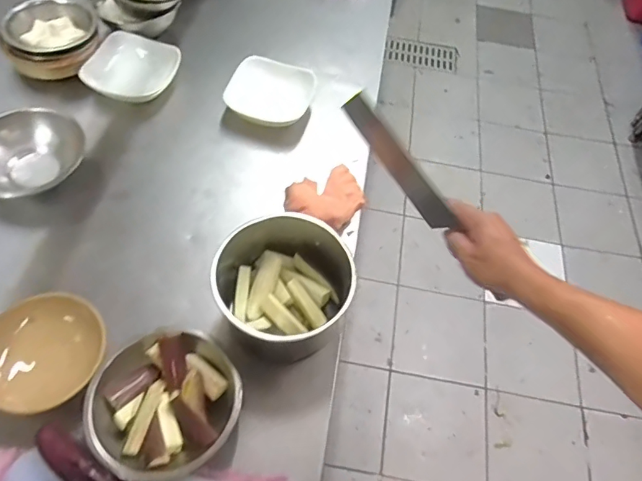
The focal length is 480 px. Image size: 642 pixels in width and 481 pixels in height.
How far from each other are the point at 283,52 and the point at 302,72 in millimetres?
204

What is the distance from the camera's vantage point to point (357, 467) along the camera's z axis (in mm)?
1329

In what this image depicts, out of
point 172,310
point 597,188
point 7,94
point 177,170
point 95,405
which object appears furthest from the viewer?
point 597,188

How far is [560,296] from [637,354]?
8.8 cm

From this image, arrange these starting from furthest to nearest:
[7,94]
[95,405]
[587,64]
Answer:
[587,64]
[7,94]
[95,405]

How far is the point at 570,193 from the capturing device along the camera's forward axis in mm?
1868

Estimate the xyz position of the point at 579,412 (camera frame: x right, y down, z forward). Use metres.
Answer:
(0.777, 0.518, 1.459)

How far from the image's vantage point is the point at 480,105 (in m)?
2.20

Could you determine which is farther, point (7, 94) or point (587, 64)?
point (587, 64)

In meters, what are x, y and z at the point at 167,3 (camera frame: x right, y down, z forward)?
(-0.294, -0.454, 0.927)

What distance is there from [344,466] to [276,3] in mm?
1191

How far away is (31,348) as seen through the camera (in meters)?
0.59

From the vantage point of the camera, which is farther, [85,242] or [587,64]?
[587,64]

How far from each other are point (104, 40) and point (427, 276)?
3.786ft

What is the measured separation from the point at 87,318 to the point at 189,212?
0.756ft

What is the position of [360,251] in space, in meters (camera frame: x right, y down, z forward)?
(0.139, 0.040, 1.685)

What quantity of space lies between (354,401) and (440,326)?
1.214 ft

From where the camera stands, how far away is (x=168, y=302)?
683 mm

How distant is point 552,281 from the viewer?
537 millimetres

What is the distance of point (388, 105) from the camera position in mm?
2074

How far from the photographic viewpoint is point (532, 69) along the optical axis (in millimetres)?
2363

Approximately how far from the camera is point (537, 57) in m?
2.43

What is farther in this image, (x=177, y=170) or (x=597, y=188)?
(x=597, y=188)
